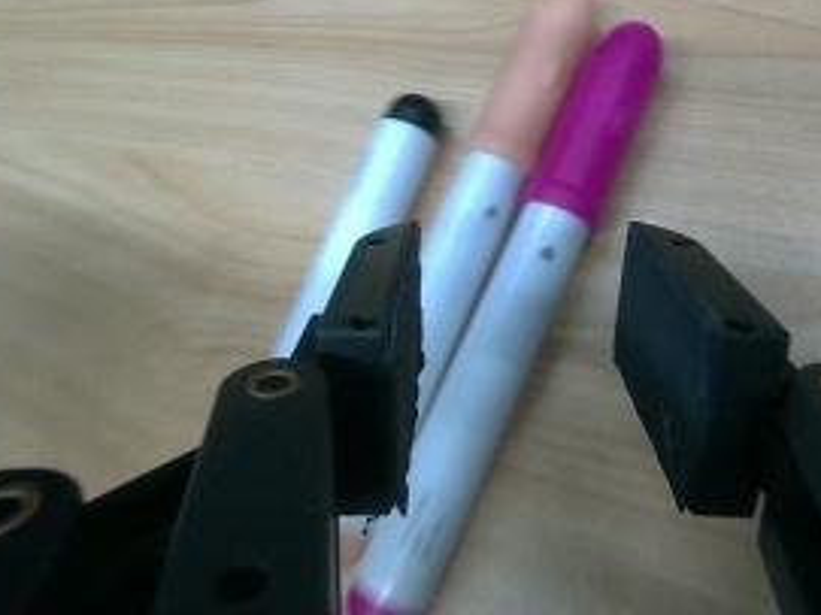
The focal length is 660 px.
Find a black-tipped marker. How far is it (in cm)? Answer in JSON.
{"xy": [383, 174], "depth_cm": 14.9}
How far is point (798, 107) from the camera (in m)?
0.139
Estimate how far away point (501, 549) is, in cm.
13.0
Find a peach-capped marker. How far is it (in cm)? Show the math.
Location: (519, 83)
Edge pixels: (452, 184), (516, 212)
Span in pixels = √((516 − 452)² + (212 − 184)²) = 70 px
Physical span ≈ 1.5 cm
Depth = focal length × physical span ÷ span in pixels = 660 × 1.5 ÷ 70 = 14.1 cm
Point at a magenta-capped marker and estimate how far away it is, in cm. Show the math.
Location: (574, 174)
Edge pixels: (564, 104), (631, 132)
Span in pixels = √((631 − 564)² + (132 − 104)²) = 73 px
Physical span ≈ 1.5 cm
Depth = focal length × physical span ÷ span in pixels = 660 × 1.5 ÷ 73 = 13.6 cm
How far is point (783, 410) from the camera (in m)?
0.069
